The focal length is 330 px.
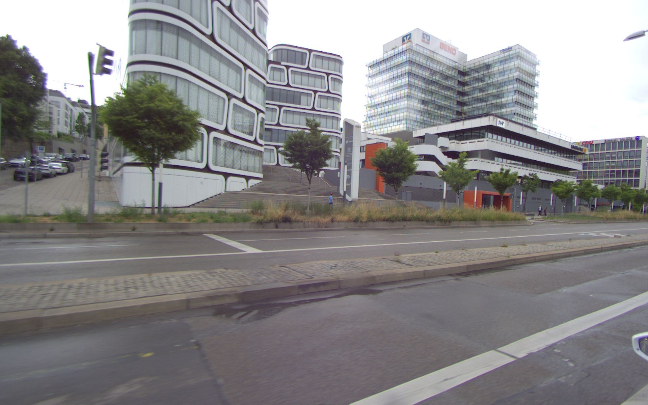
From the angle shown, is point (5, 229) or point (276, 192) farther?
point (276, 192)

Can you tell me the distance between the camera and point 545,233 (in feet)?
68.3

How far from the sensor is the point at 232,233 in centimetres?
1486

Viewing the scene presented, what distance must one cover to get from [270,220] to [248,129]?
61.2 ft

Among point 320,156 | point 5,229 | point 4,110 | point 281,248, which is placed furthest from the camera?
point 4,110

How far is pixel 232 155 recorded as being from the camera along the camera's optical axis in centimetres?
3175

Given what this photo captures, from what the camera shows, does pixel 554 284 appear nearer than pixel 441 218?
Yes

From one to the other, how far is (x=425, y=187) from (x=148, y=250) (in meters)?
53.2

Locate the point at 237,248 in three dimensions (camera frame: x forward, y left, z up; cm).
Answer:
(1044, 281, -132)

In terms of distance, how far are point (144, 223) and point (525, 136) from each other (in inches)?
3065

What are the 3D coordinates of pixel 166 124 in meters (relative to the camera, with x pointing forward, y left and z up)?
(15.15, 7.27, 3.53)

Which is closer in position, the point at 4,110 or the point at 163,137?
the point at 163,137

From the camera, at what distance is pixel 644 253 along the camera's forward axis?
1222 centimetres

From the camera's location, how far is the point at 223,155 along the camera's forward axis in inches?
1196

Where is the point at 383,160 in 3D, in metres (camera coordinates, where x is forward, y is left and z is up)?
(25.31, -4.36, 3.22)

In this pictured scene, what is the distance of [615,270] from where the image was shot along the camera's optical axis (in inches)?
334

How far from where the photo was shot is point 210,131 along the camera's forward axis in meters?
28.2

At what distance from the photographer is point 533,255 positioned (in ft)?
32.3

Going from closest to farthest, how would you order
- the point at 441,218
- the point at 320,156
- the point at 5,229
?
the point at 5,229 < the point at 320,156 < the point at 441,218

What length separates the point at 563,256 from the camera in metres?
10.6

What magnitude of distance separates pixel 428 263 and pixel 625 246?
1229cm

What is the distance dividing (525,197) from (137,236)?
86192mm

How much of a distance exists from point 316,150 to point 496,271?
13559mm
